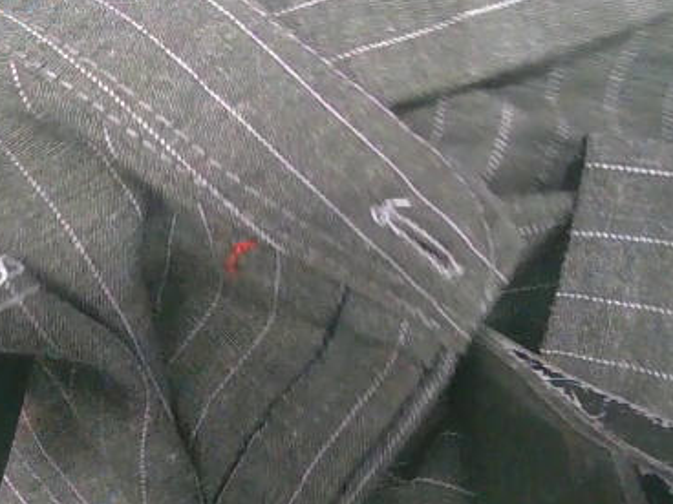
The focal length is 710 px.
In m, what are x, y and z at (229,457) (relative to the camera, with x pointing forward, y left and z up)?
(0.123, 0.019, -0.035)

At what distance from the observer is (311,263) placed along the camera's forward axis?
4.48 inches

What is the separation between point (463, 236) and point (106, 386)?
65 mm

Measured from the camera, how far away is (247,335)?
12.2cm

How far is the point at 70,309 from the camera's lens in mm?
110

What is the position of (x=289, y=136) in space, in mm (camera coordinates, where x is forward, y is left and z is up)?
(111, 7, 18)

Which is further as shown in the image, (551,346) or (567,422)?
(551,346)

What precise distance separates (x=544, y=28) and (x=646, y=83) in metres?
0.024

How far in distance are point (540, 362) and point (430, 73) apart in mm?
51

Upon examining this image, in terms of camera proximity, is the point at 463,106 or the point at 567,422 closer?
the point at 567,422

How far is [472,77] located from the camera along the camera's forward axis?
123 mm

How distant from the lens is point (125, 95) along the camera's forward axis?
4.23 inches

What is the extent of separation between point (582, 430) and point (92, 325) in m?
0.073

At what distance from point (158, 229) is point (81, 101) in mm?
24

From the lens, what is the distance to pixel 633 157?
0.120 m

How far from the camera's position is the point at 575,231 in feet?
0.389

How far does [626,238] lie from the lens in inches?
4.61

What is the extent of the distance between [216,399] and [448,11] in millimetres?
78

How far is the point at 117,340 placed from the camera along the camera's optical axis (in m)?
0.115

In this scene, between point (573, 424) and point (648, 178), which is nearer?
point (573, 424)

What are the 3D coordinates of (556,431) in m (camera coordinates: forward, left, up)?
(0.098, -0.029, -0.024)
